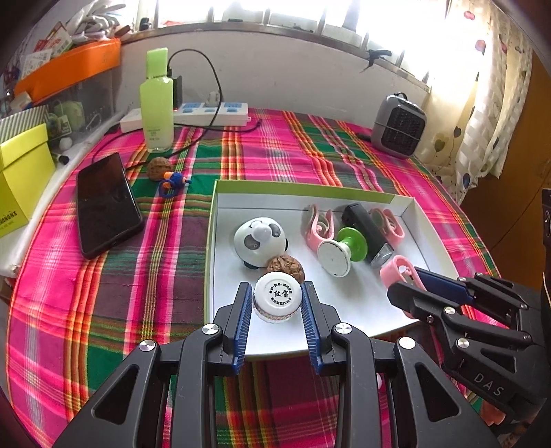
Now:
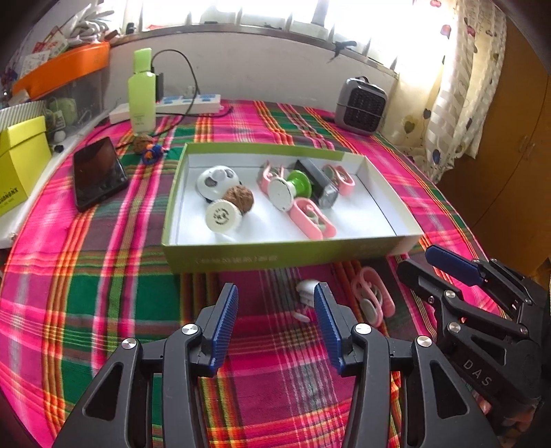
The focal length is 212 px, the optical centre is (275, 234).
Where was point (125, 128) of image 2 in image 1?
[138, 140]
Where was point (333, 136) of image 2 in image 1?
[372, 161]
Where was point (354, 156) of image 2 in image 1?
[403, 198]
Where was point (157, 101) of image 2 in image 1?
[175, 108]
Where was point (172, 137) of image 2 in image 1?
[193, 158]
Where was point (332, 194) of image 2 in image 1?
[387, 256]
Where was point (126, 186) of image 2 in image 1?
[141, 228]
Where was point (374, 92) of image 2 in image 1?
[415, 113]
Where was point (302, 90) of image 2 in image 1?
[333, 100]
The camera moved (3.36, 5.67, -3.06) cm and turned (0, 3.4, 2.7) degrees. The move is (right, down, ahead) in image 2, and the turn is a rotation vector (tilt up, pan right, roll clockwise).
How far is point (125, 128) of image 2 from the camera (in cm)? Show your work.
In image 1: (138, 140)
Lens distortion: too large to triangulate
Depth by eye ≈ 29.7 cm
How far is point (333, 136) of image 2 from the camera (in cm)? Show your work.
In image 1: (372, 161)
Lens distortion: too large to triangulate
Depth by eye ≈ 39.2 cm
